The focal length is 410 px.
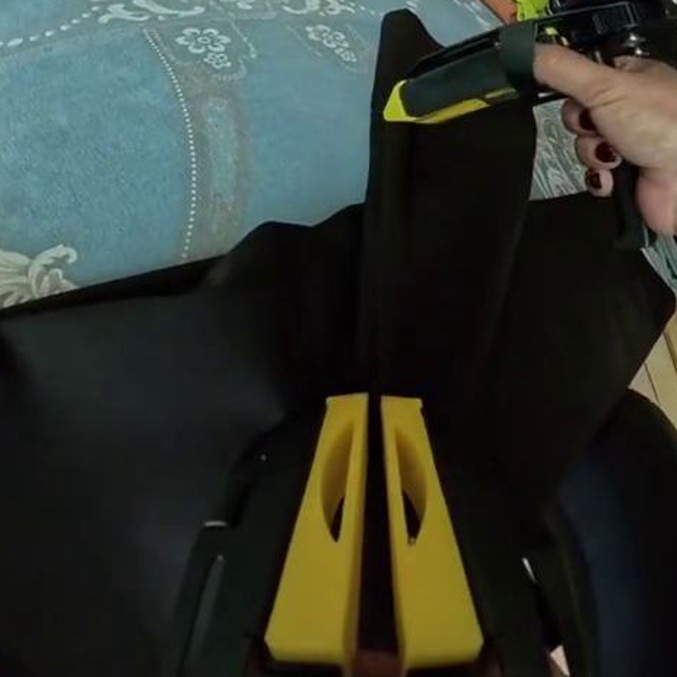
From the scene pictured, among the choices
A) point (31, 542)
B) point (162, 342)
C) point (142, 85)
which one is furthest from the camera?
point (142, 85)

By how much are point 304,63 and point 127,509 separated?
1.464 ft

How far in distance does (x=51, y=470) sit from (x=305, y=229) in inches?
9.39

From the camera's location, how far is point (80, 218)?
0.260 m

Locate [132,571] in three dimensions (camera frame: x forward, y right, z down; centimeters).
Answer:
(17.9, -11.2, 11.6)

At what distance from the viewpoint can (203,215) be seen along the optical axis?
300 millimetres

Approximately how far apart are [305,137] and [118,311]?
23.8 centimetres

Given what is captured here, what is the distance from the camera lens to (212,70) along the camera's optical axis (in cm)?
34.9

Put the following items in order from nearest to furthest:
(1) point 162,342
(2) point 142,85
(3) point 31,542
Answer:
1. (3) point 31,542
2. (1) point 162,342
3. (2) point 142,85

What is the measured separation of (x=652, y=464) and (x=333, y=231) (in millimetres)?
448

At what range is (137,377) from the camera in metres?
0.221

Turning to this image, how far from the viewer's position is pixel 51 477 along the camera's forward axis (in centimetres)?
18.4

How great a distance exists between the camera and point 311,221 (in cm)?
33.8

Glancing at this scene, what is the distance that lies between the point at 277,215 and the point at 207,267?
8.4cm

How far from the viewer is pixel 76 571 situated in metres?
0.170

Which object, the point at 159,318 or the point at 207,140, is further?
the point at 207,140

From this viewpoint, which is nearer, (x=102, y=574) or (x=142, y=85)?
(x=102, y=574)

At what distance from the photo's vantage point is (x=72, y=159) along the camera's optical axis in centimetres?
26.9

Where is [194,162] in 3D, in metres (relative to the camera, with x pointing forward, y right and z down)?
(0.311, -0.115, -0.143)

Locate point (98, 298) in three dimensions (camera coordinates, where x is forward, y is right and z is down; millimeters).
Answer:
(230, -146, -29)

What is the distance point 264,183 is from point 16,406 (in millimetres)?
244

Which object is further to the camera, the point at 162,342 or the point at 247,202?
the point at 247,202

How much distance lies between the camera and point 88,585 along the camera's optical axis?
169 mm
